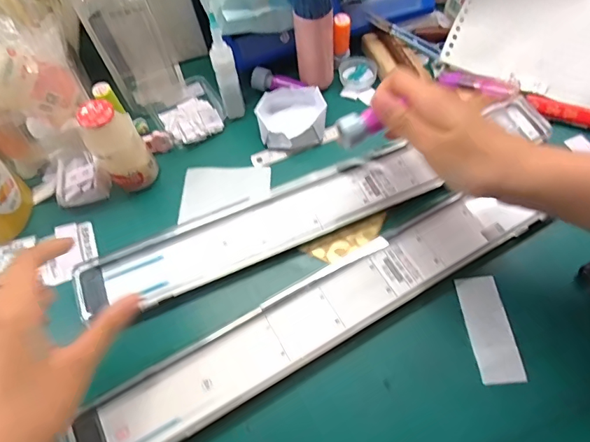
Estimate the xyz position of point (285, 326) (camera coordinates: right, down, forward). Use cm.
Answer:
(-0.8, 8.5, 36.7)

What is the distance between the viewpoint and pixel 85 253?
1.376 feet

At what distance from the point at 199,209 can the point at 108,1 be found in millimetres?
231

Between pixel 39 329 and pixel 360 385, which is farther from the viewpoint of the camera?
pixel 360 385

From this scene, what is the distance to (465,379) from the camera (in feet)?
1.106

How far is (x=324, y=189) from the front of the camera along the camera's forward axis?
43.1cm

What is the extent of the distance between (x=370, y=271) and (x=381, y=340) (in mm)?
58

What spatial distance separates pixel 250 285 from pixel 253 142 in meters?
0.159

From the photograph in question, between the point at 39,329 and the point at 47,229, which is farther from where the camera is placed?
the point at 47,229

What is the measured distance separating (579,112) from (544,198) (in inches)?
7.92

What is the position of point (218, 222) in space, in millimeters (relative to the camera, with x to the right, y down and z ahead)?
(-71, 2, 421)

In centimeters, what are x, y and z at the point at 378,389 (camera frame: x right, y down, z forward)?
(6.4, 12.8, 34.3)

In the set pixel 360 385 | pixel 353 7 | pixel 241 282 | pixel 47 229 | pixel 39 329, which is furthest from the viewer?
pixel 353 7

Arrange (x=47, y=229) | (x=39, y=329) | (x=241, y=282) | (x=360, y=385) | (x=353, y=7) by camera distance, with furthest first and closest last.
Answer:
(x=353, y=7) → (x=47, y=229) → (x=241, y=282) → (x=360, y=385) → (x=39, y=329)

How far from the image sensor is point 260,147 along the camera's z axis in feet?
1.527

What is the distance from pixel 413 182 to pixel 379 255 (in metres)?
0.083

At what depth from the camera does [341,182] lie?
433 millimetres

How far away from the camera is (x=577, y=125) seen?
445 mm

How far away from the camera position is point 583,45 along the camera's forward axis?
0.463 metres

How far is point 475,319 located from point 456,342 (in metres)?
0.026

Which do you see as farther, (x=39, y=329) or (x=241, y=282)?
(x=241, y=282)

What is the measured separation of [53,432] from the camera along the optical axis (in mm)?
270

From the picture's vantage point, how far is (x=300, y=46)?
1.501 ft
